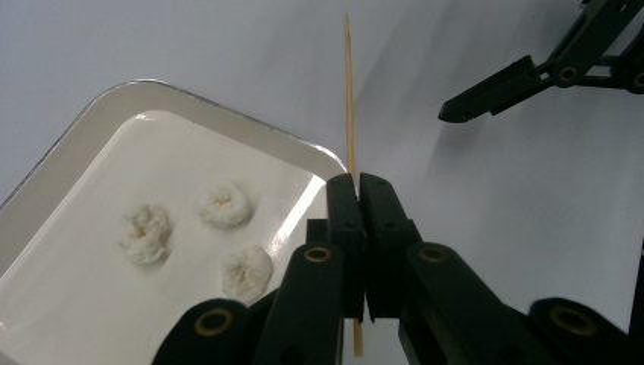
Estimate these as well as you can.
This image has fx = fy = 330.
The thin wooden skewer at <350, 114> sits 18 cm from the camera.
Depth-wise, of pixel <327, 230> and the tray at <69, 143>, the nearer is pixel <327, 230>.
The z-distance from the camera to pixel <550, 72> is 12 cm.
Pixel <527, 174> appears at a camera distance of 17 cm.
